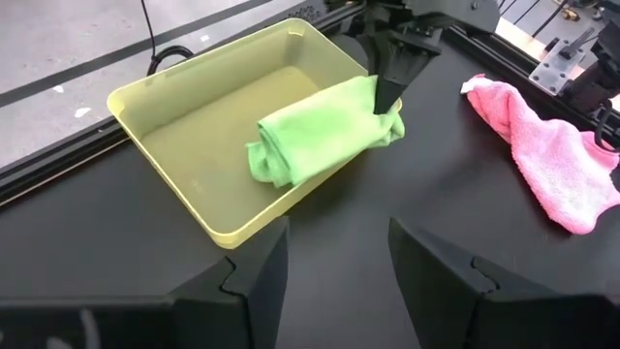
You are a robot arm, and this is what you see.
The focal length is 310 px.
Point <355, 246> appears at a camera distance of 34.3 cm.
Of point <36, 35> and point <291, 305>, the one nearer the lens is point <291, 305>.
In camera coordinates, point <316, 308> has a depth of 30.2 cm.
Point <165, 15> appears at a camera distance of 185.4 cm.
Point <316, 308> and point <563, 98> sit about 51.4 cm from each other.
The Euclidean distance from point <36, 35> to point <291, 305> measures 206.4 cm.
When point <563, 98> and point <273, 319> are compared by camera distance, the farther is point <563, 98>.
